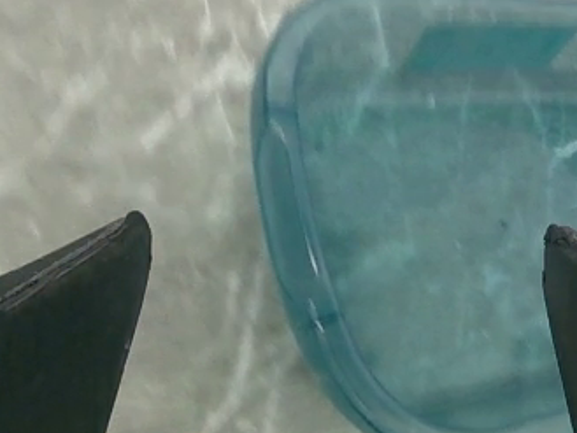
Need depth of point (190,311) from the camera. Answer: 14.3in
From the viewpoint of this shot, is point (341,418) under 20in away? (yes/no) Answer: Yes
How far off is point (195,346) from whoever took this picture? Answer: 14.1in
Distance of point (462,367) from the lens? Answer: 15.9in
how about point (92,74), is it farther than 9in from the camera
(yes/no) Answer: Yes
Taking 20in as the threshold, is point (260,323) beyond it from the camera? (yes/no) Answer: No
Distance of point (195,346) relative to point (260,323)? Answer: 1.4in
